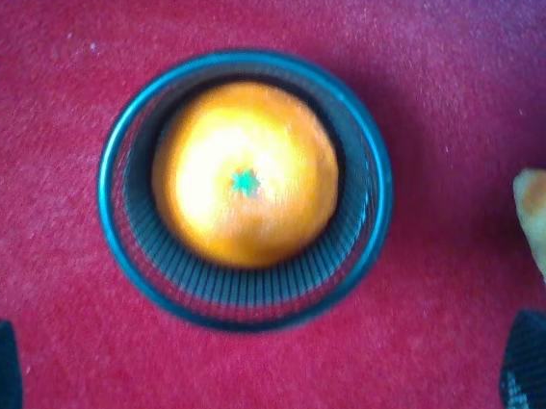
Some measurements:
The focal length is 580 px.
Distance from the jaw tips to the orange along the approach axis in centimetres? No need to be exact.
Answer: 10
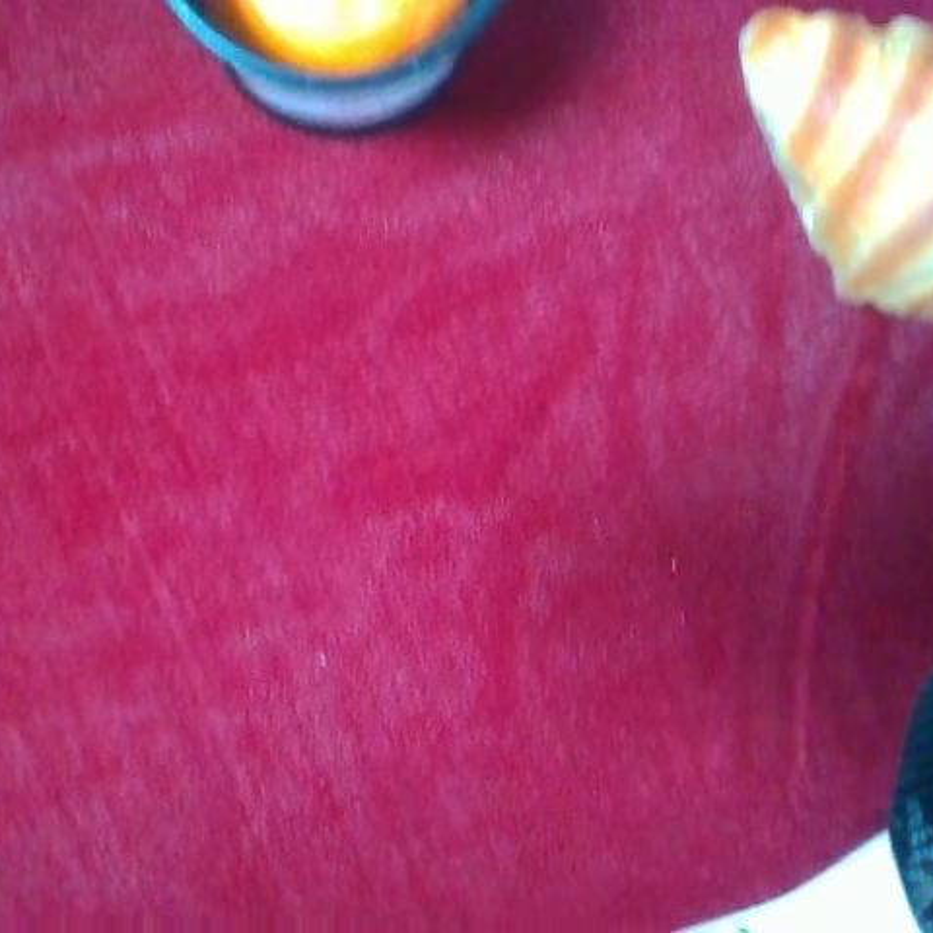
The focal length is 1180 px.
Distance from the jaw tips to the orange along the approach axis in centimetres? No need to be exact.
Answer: 23
